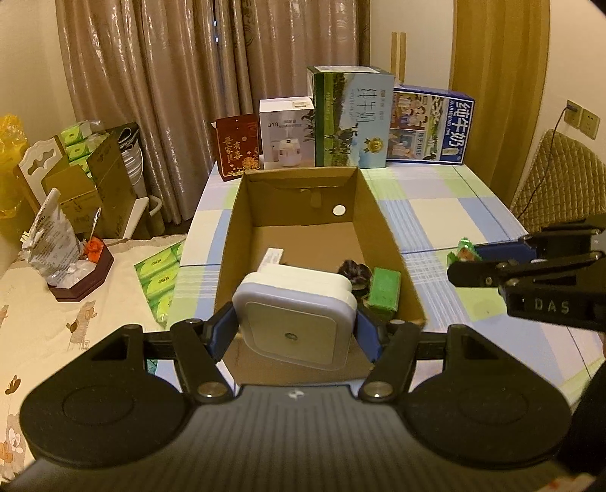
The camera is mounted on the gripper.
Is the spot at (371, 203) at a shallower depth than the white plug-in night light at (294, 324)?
No
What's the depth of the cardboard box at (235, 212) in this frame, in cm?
41.9
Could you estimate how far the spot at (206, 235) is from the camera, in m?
0.576
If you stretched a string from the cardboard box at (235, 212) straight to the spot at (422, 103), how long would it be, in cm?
62.0
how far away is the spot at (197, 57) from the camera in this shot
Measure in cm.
125.0
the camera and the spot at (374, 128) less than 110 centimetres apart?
Yes
